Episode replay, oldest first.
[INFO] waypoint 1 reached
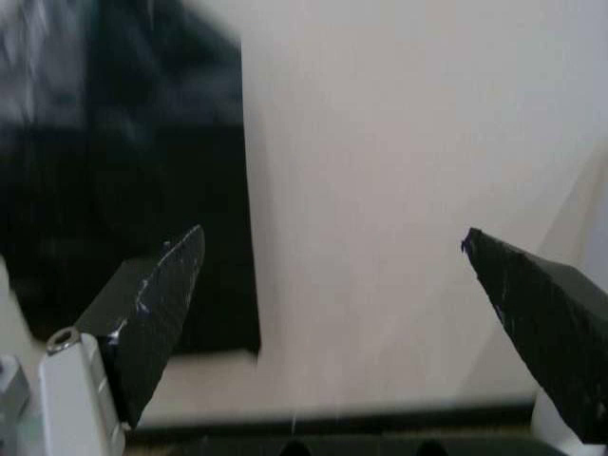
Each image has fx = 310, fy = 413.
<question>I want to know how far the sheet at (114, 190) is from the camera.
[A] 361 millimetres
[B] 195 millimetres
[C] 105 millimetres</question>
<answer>A</answer>
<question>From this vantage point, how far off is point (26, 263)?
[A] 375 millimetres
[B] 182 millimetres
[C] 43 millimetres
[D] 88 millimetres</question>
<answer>A</answer>
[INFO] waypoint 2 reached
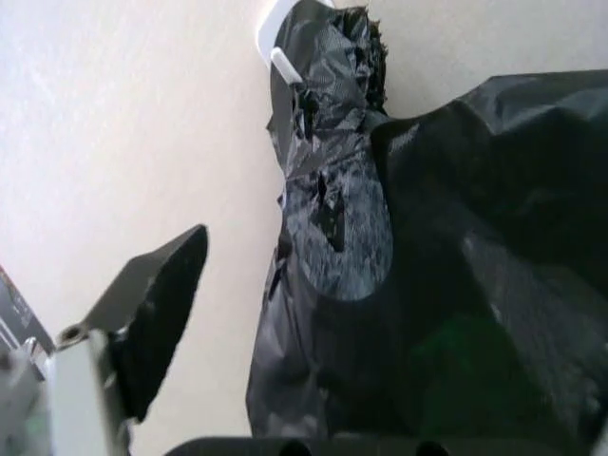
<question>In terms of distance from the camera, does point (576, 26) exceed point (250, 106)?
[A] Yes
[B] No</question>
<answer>B</answer>
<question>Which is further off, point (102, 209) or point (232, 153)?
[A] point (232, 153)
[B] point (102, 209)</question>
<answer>B</answer>
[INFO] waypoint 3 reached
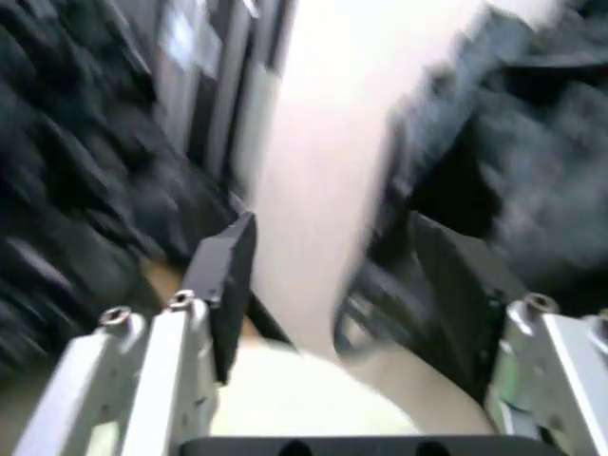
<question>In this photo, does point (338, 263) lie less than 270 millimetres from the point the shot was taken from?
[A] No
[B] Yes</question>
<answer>A</answer>
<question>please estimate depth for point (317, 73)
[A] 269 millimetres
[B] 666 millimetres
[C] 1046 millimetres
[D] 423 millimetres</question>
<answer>B</answer>
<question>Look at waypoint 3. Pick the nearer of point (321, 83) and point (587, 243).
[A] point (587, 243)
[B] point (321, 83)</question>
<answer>A</answer>
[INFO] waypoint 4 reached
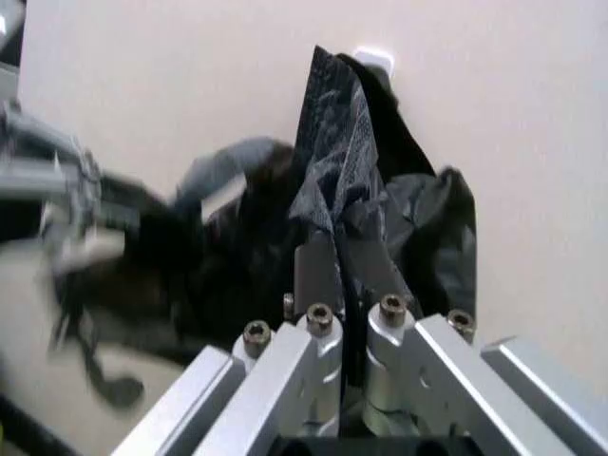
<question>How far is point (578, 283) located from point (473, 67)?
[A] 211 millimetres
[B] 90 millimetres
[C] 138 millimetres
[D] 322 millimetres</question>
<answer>A</answer>
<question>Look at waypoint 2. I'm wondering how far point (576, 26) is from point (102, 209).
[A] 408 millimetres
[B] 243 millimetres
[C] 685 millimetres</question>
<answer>A</answer>
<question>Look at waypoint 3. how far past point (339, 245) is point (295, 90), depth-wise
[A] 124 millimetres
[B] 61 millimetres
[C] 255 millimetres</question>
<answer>A</answer>
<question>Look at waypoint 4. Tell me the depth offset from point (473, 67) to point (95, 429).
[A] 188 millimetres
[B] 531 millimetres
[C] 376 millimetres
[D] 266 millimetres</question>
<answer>A</answer>
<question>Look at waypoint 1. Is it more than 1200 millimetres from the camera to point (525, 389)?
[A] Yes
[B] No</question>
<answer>B</answer>
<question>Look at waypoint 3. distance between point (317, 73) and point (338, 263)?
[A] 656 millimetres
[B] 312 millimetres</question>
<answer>B</answer>
